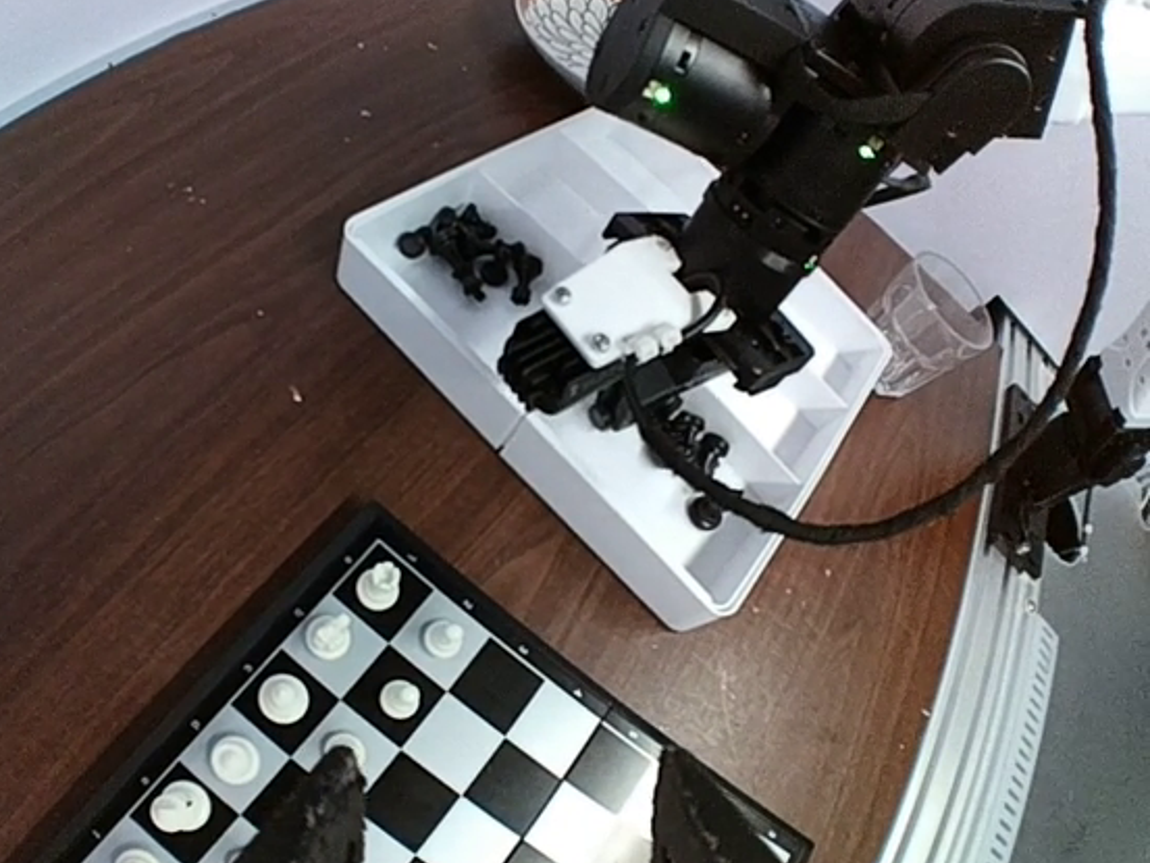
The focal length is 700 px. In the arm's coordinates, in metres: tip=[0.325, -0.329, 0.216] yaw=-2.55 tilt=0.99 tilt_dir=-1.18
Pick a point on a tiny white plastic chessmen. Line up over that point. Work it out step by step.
Tiny white plastic chessmen: pixel (381, 581)
Going straight down, the gripper lands at: (367, 784)
Offset right in the image ≈ -0.003 m
Offset up in the image ≈ 0.079 m
Image right, in the arm's axes = (cos(yaw), sin(yaw)) = (cos(-2.55), sin(-2.55)) = (-0.830, -0.558)
Image up, in the arm's axes = (-sin(yaw), cos(yaw)) = (0.558, -0.830)
Move = offset right · image right + offset up · image up = -0.003 · (-0.830, -0.558) + 0.079 · (0.558, -0.830) = (0.047, -0.064) m
Target = tip + move = (0.325, -0.329) + (0.047, -0.064) = (0.372, -0.393) m
Length of the move = √(0.047² + (-0.064)²) = 0.079 m
Lined up before moving (within 0.02 m)? 0.079 ≥ 0.02, so no
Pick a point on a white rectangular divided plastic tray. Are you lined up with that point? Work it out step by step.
White rectangular divided plastic tray: pixel (552, 190)
Going straight down, the gripper lands at: (367, 784)
Offset right in the image ≈ 0.086 m
Offset up in the image ≈ 0.360 m
Image right, in the arm's axes = (cos(yaw), sin(yaw)) = (cos(-2.55), sin(-2.55)) = (-0.830, -0.558)
Image up, in the arm's axes = (-sin(yaw), cos(yaw)) = (0.558, -0.830)
Move = offset right · image right + offset up · image up = 0.086 · (-0.830, -0.558) + 0.360 · (0.558, -0.830) = (0.130, -0.347) m
Target = tip + move = (0.325, -0.329) + (0.130, -0.347) = (0.455, -0.676) m
Length of the move = √(0.130² + (-0.347)²) = 0.371 m
Lined up (within 0.02 m)? 0.371 ≥ 0.02, so no
